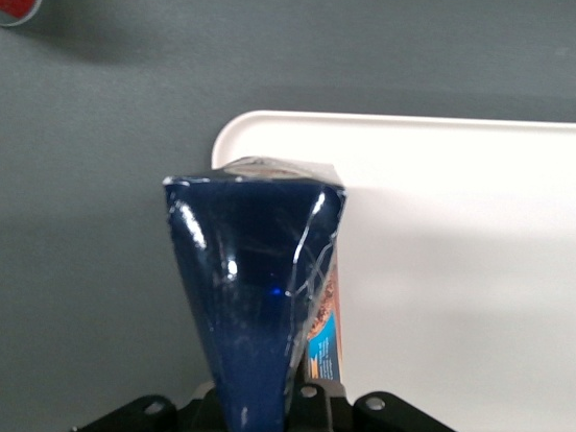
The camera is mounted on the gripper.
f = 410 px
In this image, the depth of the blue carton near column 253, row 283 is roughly 90 millimetres.
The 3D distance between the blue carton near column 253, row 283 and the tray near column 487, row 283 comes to 250 millimetres.
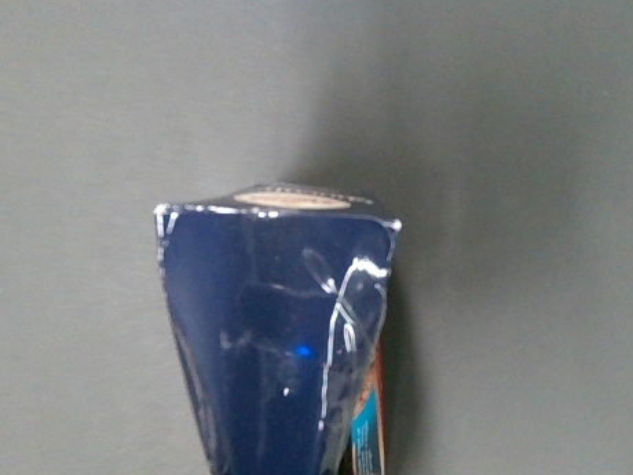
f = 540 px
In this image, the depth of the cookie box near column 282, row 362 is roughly 88 millimetres.
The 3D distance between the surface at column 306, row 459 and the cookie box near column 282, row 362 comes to 19 millimetres.
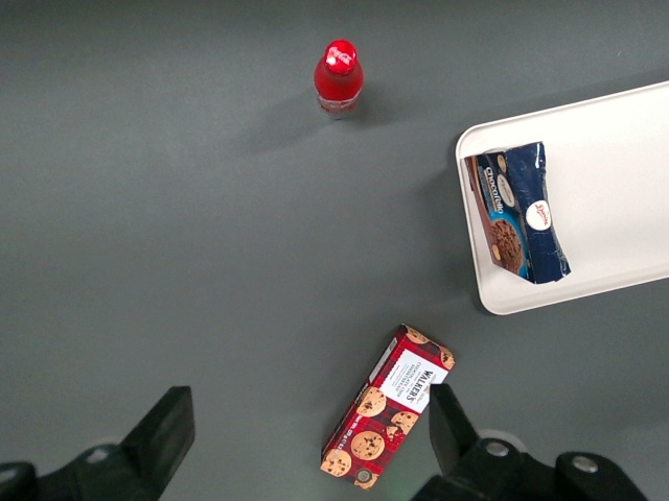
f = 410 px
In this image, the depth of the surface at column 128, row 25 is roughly 476 millimetres.
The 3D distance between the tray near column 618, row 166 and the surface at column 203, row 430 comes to 653 millimetres.
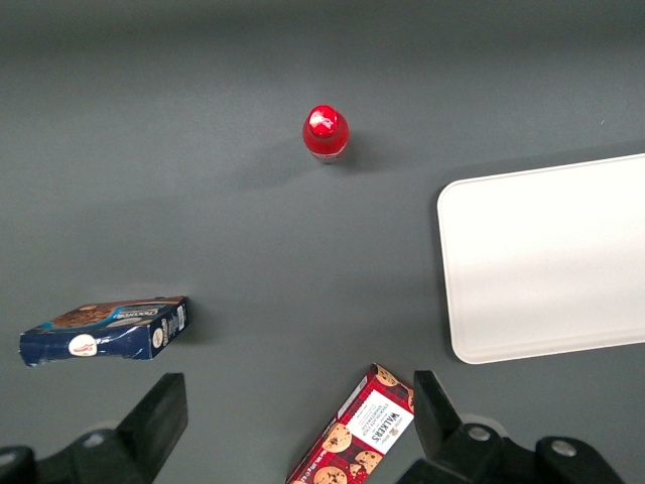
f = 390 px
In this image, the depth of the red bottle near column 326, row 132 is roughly 391 millimetres.
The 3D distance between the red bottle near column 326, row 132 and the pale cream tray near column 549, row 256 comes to 354 millimetres.
